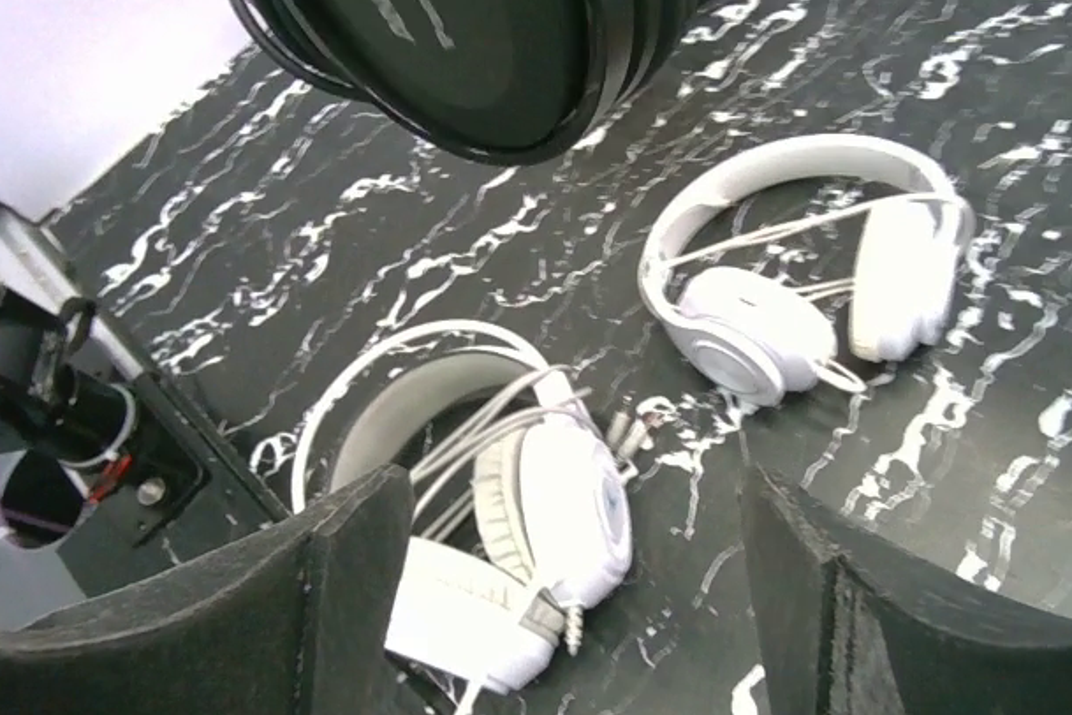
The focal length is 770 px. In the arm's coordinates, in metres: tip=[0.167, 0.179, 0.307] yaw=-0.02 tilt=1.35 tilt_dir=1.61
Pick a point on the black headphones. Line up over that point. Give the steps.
Black headphones: at (493, 50)
Going straight down, the gripper lands at: (728, 666)
Gap right in the image ≈ 0.006 m, after correcting for the viewing angle (in raw pixels, the point is left of the landing spot)
Gap up in the image ≈ 0.043 m
Image right, in the arm's axes = (cos(yaw), sin(yaw)) = (cos(-0.02), sin(-0.02)) = (1.000, -0.020)
Image up, in the arm's axes = (-sin(yaw), cos(yaw)) = (0.020, 1.000)
Move = gap right * image right + gap up * image up = 0.006 * (1.000, -0.020) + 0.043 * (0.020, 1.000) = (0.007, 0.043) m
New position = tip + move = (0.167, 0.179) + (0.007, 0.043) = (0.174, 0.222) m
Length of the move = sqrt(0.007^2 + 0.043^2) = 0.044 m
Lined up before the move (within 0.02 m)? 0.044 >= 0.02, so no
